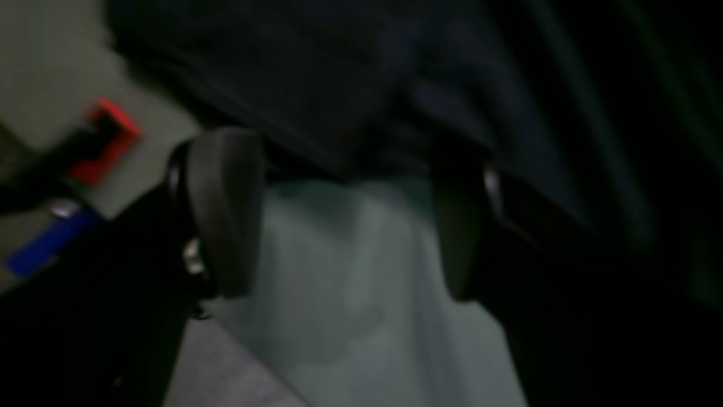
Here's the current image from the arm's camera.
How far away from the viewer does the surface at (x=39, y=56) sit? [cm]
14.7
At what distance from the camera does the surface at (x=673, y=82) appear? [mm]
139
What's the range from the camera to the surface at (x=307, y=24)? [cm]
13.7
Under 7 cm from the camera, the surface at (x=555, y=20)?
no
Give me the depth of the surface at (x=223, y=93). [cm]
13.6
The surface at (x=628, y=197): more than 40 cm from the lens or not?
no
